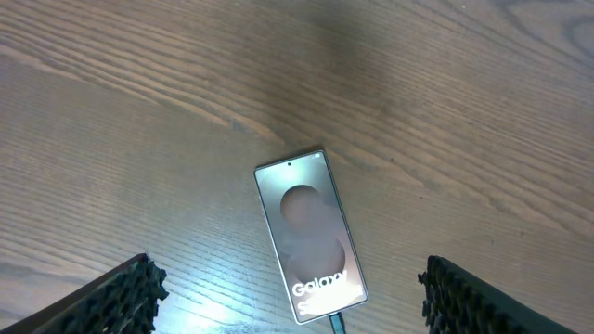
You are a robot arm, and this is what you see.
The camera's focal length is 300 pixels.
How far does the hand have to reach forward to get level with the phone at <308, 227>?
18.1 centimetres

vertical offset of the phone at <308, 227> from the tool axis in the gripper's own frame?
down 12.1 centimetres

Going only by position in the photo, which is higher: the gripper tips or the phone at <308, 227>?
the phone at <308, 227>

